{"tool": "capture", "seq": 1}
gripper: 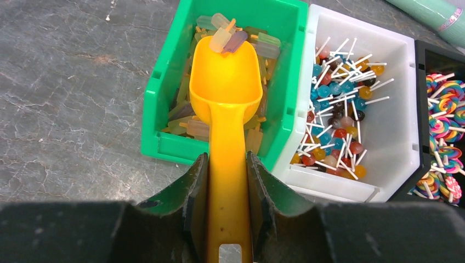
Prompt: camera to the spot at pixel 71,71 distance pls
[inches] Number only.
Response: 10.0

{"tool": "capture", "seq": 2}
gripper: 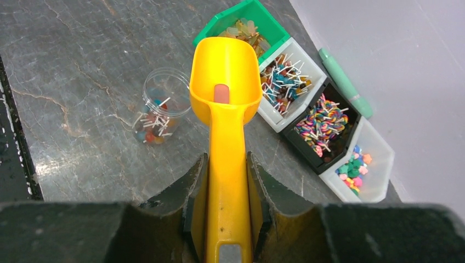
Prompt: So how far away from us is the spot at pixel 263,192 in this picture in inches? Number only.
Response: 3.4

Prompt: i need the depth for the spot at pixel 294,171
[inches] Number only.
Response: 19.1

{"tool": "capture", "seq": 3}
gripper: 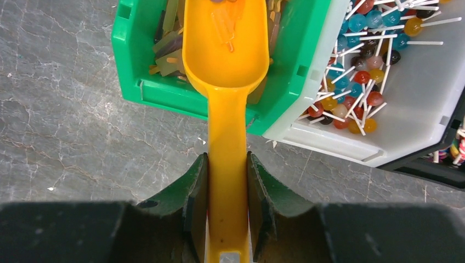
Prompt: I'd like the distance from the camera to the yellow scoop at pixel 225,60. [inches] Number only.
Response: 6.7

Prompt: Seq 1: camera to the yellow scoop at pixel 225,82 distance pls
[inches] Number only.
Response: 8.0

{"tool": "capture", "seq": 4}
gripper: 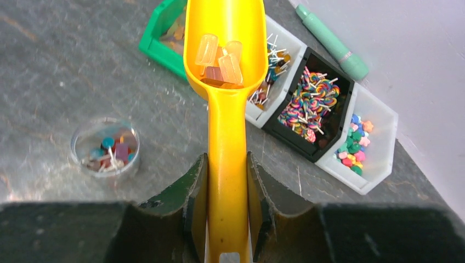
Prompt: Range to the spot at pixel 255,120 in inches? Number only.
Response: 16.0

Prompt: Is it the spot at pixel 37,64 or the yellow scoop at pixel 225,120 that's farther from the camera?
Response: spot at pixel 37,64

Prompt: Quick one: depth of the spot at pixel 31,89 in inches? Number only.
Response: 12.9

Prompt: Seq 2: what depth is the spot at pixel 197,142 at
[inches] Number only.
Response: 16.0

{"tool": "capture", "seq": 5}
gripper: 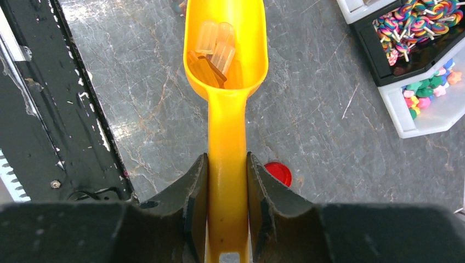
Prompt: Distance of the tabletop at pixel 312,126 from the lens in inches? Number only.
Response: 16.2

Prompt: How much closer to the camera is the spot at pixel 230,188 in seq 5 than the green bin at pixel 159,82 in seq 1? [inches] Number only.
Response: 2.2

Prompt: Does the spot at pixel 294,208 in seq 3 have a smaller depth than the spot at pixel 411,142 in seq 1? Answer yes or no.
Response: Yes

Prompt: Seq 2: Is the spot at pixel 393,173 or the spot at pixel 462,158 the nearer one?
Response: spot at pixel 462,158

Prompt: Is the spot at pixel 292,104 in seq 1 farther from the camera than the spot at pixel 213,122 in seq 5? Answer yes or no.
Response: Yes

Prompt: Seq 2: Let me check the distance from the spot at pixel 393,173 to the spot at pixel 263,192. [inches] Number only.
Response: 28.1

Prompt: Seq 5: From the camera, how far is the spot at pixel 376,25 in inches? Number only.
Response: 14.9

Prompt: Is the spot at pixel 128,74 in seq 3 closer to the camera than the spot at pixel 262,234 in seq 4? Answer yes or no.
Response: No

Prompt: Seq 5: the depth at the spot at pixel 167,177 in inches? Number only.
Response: 14.0

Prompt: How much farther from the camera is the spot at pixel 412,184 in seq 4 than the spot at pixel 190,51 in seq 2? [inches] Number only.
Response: 3.0

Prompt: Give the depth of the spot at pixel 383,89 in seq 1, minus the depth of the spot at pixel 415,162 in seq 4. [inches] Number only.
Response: -12.8

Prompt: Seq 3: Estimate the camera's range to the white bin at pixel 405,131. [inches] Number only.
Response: 7.8

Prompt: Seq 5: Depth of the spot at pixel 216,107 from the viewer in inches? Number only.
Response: 5.7

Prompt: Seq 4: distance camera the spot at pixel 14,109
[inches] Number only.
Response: 12.3

